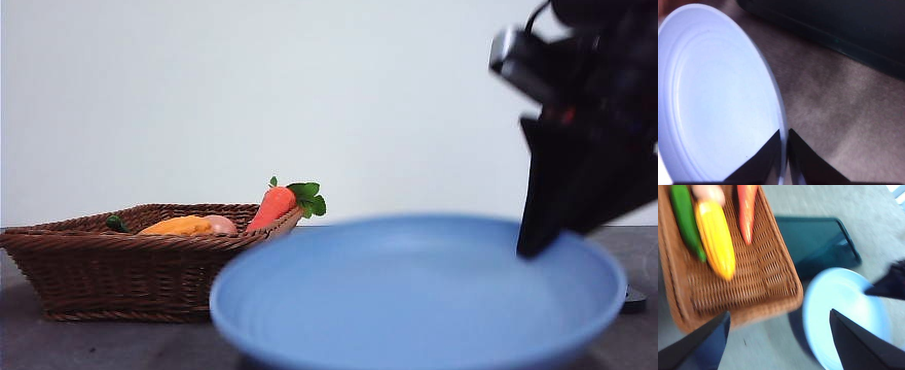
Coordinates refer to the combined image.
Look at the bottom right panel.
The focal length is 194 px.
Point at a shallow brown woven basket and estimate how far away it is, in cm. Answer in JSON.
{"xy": [769, 289], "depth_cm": 35.7}
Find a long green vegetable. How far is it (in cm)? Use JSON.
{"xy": [685, 215], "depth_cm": 31.5}
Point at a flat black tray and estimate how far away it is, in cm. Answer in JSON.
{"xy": [820, 242], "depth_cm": 51.1}
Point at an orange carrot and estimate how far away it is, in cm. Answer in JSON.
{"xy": [746, 200], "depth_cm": 37.0}
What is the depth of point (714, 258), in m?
0.298
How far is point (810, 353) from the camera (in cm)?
35.8
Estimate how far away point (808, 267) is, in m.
0.446
